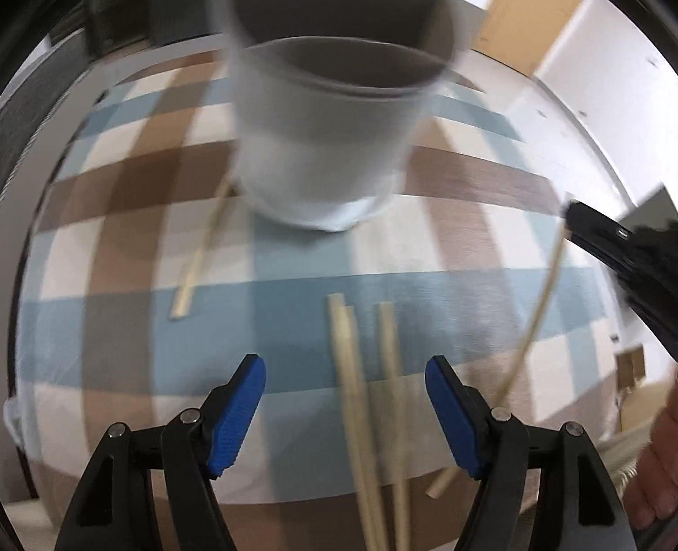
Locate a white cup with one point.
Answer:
(323, 143)

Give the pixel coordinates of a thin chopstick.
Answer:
[537,309]

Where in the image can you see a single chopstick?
(201,251)

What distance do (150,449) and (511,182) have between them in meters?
0.388

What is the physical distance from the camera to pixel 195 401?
0.140 metres

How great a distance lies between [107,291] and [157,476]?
137 mm

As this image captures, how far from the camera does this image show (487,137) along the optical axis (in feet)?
1.013

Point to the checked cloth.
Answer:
[434,264]

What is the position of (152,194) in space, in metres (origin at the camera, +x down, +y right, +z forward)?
(-0.072, -0.160, 0.192)

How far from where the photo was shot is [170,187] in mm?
197

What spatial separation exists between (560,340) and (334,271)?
229 millimetres

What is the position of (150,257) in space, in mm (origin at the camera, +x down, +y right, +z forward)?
(-15, -140, 171)

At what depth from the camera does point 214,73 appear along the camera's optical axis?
280 mm

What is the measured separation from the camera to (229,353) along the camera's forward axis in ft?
0.515

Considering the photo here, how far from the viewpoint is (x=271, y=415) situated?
0.482ft

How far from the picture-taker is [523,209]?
26.1 cm

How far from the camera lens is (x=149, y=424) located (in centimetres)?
12.8
